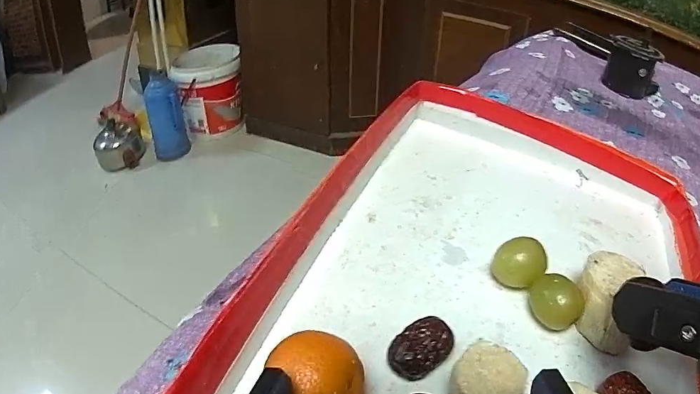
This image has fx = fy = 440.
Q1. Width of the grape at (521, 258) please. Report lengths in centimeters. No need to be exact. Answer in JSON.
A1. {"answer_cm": 3}

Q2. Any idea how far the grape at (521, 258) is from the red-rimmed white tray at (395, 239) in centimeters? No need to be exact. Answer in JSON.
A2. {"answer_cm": 6}

